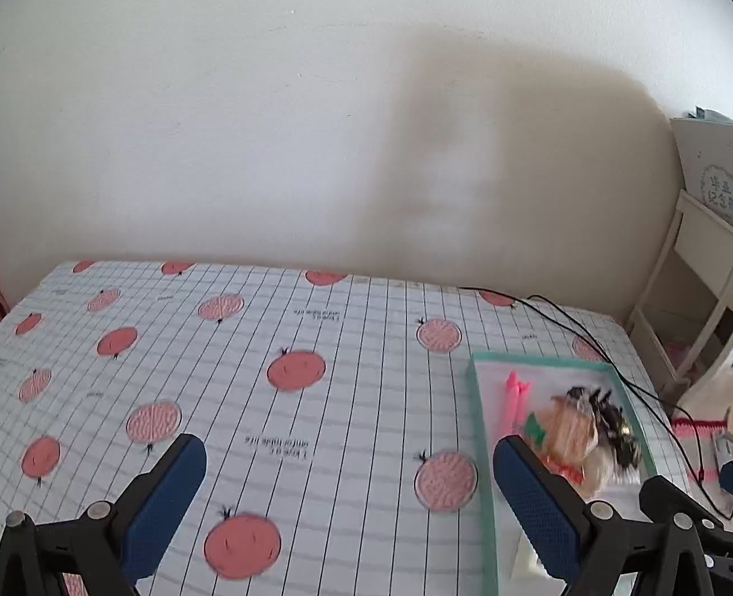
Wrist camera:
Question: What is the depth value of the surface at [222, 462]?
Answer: Looks like 10.8 inches.

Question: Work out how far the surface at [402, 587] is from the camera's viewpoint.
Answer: Roughly 7.7 inches from the viewpoint.

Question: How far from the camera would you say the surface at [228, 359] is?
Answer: 15.1 inches, roughly.

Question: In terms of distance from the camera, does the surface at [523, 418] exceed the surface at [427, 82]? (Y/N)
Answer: N

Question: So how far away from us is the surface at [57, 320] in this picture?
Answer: Roughly 16.1 inches.

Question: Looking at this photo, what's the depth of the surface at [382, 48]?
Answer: Close to 15.2 inches.

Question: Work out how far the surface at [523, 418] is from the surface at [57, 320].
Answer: Roughly 28.2 inches in a straight line.

